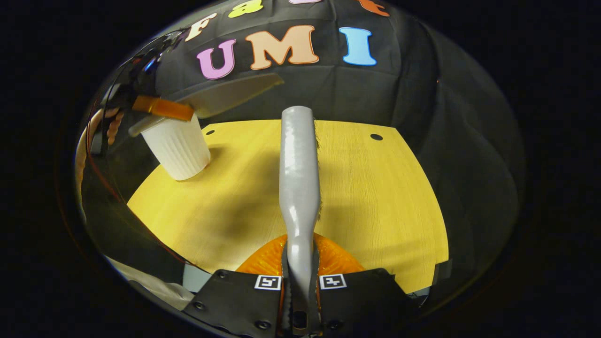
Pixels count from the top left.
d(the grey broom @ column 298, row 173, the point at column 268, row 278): 9.3 cm.
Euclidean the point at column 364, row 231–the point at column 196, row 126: 44.1 cm.
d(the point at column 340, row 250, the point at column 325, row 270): 3.1 cm.
